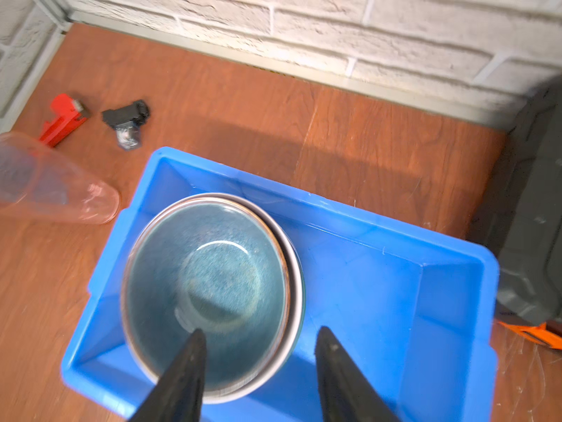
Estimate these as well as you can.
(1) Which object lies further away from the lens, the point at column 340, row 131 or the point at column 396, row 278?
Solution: point at column 340, row 131
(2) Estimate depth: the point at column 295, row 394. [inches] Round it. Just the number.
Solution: 12
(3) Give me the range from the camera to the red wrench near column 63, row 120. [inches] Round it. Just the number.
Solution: 15
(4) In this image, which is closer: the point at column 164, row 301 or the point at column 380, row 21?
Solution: point at column 164, row 301
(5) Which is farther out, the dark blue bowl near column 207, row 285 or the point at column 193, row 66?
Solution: point at column 193, row 66
